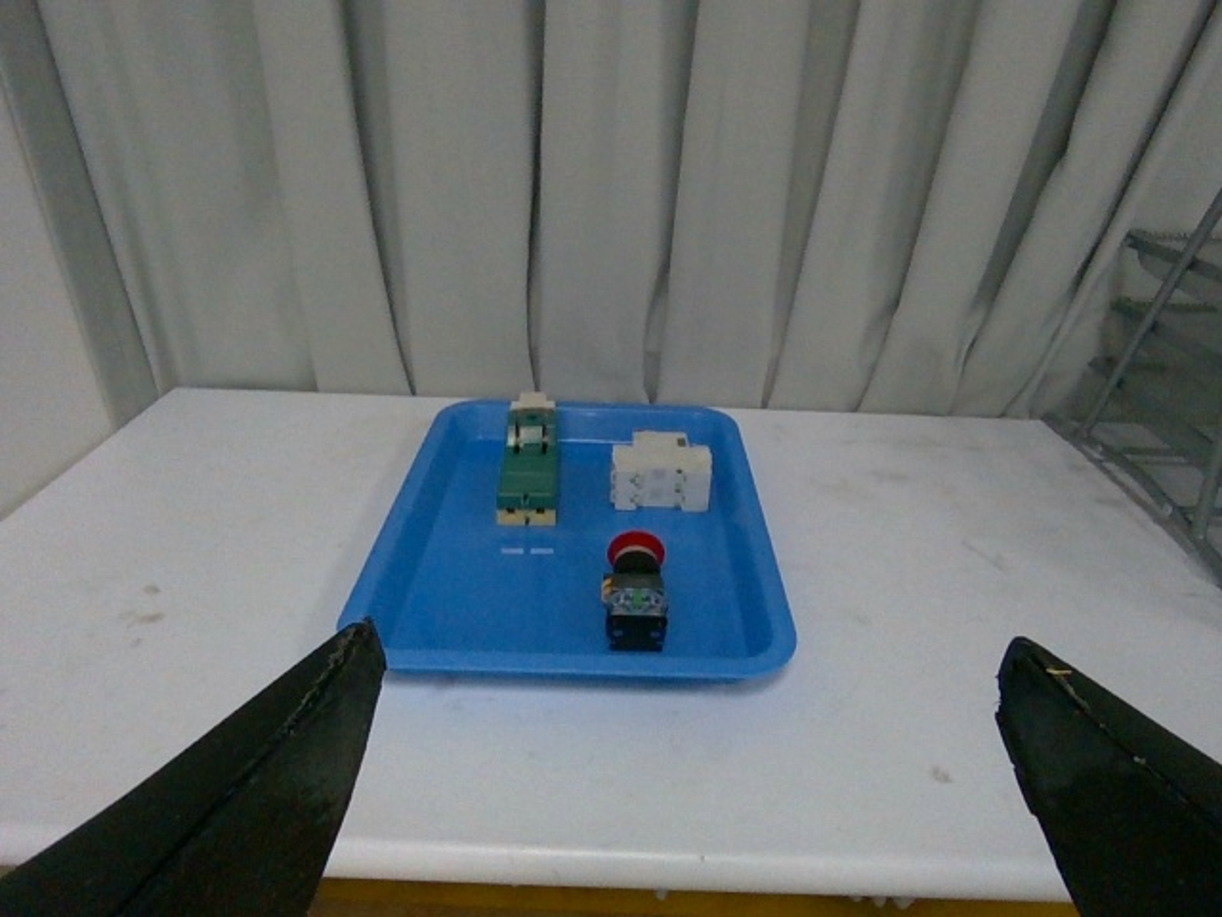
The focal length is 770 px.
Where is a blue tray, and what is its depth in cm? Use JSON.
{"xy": [468, 593], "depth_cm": 50.8}
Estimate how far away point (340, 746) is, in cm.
8.8
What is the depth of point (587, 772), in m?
0.391
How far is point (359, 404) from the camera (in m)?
0.740
